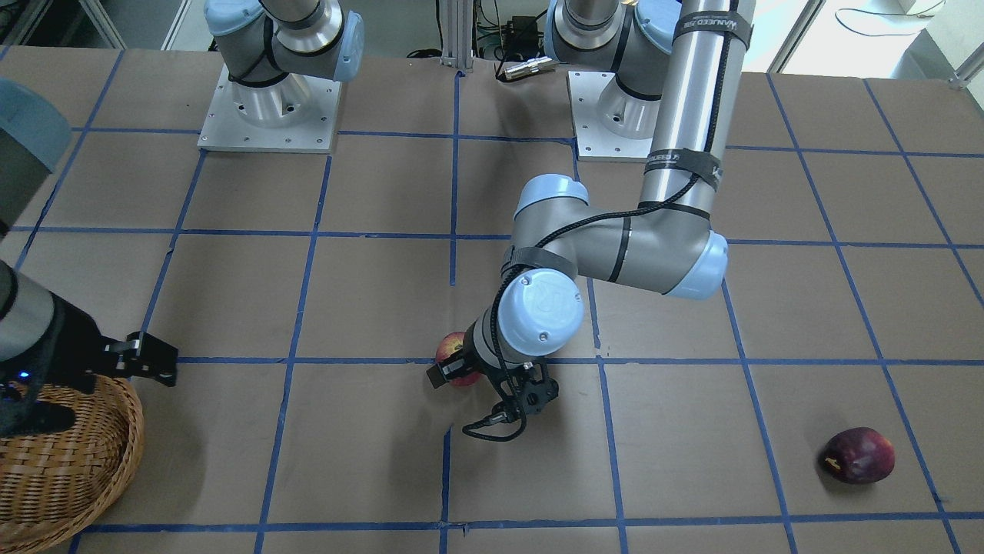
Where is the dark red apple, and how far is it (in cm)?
(856, 455), 74.3 cm
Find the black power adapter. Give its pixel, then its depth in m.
(519, 38), 2.229 m
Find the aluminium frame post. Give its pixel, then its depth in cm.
(456, 15), 108.9 cm
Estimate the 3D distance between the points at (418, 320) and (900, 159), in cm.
106.0
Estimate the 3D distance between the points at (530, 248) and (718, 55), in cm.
27.0
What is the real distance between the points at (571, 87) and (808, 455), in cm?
82.9
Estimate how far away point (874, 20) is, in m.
2.668
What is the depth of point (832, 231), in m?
1.021
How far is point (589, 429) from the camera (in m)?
0.807
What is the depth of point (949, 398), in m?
0.864
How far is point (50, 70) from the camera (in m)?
1.143
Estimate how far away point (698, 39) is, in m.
0.547
